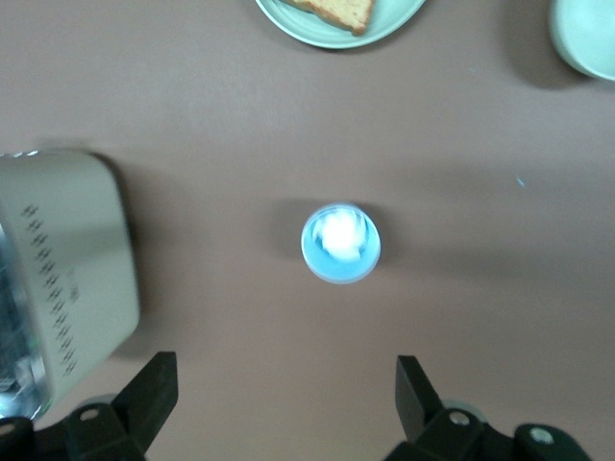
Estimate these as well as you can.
(1) What's the z-distance of pixel (5, 162) from the camera? No need to be exact.
Solution: 13 in
(2) How much distance separates the camera from the lone cup? No need to be exact.
Solution: 17 in
(3) Where in the image can you see a toaster?
Solution: (62, 275)
